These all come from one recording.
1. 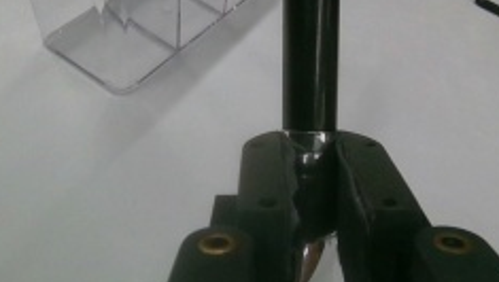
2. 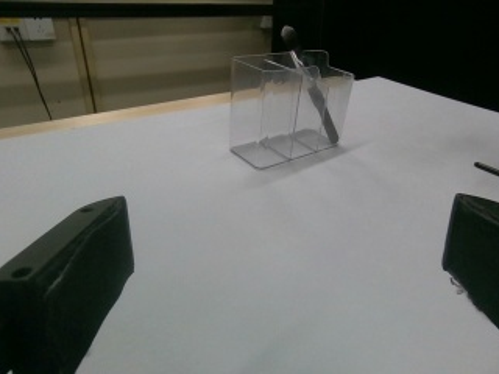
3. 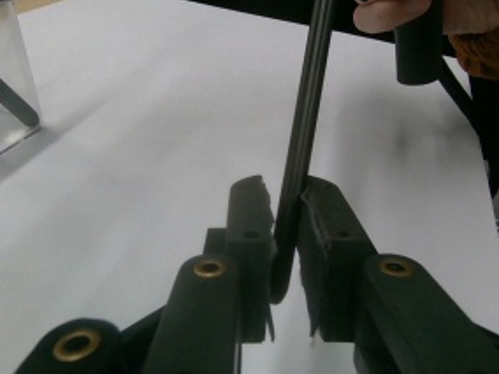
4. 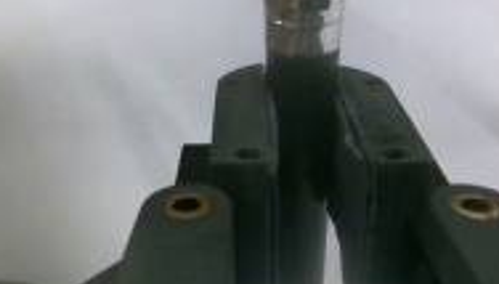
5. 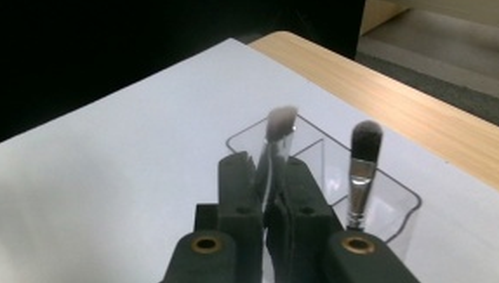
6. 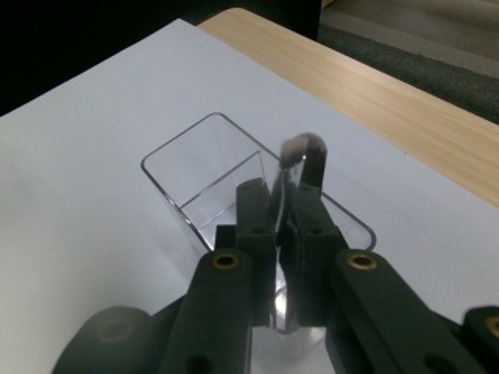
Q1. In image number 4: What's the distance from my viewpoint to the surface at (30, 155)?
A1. 11.3 inches

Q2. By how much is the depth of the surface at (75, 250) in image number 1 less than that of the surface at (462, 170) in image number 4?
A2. 2.7 inches

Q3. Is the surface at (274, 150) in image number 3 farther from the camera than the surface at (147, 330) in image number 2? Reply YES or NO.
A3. YES

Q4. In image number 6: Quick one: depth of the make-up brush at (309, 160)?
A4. 6.0 inches

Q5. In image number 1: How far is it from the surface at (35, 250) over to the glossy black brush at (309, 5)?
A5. 6.1 inches

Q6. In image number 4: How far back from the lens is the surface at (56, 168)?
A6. 11.0 inches

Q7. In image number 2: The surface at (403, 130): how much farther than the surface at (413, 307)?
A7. 9.9 inches

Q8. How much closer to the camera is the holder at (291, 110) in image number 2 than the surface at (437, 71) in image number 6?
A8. 39.8 inches

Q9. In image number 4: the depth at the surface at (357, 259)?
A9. 3.2 inches

